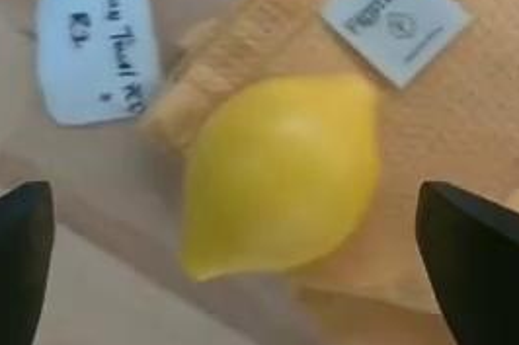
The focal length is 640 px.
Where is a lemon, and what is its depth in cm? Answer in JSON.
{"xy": [281, 174], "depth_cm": 14.3}
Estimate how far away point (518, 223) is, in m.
0.088
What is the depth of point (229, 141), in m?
0.147
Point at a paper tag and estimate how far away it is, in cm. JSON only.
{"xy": [389, 12], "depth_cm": 16.5}
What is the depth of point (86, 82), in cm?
18.0
